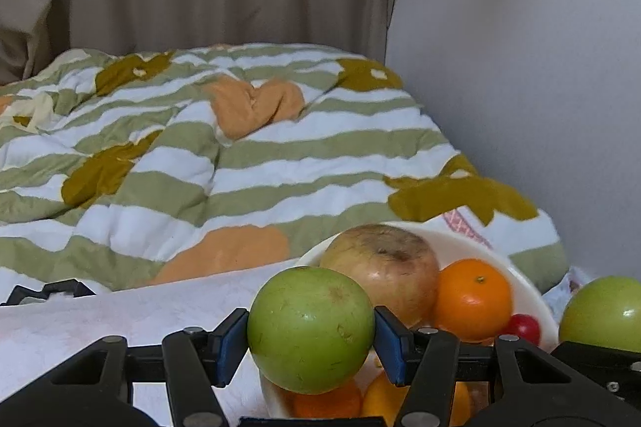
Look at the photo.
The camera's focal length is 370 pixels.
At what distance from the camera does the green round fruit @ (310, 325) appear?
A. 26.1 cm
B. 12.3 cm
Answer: B
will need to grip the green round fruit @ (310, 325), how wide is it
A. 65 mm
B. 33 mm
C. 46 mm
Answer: C
